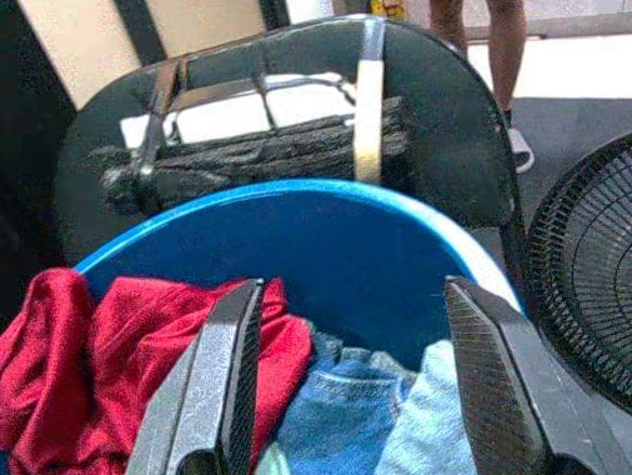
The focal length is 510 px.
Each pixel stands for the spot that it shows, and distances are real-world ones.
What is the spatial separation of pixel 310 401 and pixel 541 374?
233mm

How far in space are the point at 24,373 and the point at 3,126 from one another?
0.962ft

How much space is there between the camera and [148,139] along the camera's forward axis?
0.45m

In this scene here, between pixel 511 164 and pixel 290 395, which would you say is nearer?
pixel 290 395

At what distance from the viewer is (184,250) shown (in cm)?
38.5

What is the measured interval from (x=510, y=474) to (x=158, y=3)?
40.67 inches

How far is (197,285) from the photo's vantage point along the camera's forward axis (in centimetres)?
39.3

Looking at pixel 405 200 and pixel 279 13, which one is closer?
pixel 405 200

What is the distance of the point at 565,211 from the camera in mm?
508

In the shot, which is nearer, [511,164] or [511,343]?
[511,343]

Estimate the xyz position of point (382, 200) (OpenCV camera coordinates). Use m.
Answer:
(0.042, -0.023, 0.320)

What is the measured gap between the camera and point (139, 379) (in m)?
0.32

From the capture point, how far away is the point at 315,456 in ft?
0.92

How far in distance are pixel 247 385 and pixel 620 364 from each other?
1.743ft

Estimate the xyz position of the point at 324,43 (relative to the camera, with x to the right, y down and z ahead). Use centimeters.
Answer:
(0.7, -18.1, 46.8)

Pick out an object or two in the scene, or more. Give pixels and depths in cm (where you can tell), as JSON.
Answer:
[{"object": "blue bucket", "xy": [309, 216], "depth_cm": 35.9}, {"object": "pale blue cloth", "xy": [422, 459]}]

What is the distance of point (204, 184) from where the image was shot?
1.432 feet

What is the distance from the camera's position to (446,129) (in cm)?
44.6
